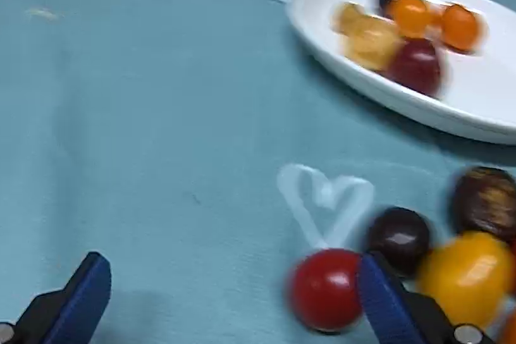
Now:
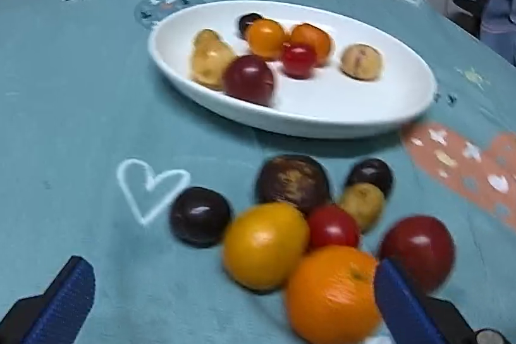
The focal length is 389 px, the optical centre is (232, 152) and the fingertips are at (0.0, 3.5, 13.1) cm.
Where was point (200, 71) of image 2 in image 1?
[362, 54]
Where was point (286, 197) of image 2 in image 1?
[489, 222]
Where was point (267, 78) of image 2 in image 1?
[435, 66]
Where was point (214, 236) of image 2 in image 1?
[410, 267]
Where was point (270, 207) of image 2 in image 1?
[477, 235]
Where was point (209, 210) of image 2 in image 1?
[416, 240]
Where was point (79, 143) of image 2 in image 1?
[222, 140]
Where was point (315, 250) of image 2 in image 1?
out of view
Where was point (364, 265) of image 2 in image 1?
out of view
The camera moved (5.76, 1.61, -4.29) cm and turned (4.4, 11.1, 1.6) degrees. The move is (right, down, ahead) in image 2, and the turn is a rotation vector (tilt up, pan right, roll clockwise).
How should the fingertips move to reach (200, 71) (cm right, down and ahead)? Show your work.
Match in image 1: (362, 54)
Lens distortion: too large to triangulate
Depth by eye ≈ 29.3 cm
Right of the camera = (x - centre x) × depth / focal length = (200 - 232) × 29.3 / 389 = -2.4 cm
Down from the camera = (y - centre y) × depth / focal length = (71 - 152) × 29.3 / 389 = -6.1 cm
From the fingertips = (right, down, depth) - fingertips = (-2.4, -6.1, 29.3) - (0.0, 3.5, 13.1) = (-2.4, -9.6, 16.2) cm
Is that point where the fingertips would close? no
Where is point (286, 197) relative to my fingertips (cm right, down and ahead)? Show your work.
Match in image 1: (489, 222)
Lens distortion: too large to triangulate
Depth by eye ≈ 20.0 cm
Right of the camera = (x - centre x) × depth / focal length = (286 - 232) × 20.0 / 389 = 2.8 cm
Down from the camera = (y - centre y) × depth / focal length = (197 - 152) × 20.0 / 389 = 2.3 cm
From the fingertips = (right, down, depth) - fingertips = (2.8, 2.3, 20.0) - (0.0, 3.5, 13.1) = (2.8, -1.2, 6.9) cm
Is that point where the fingertips would close? no
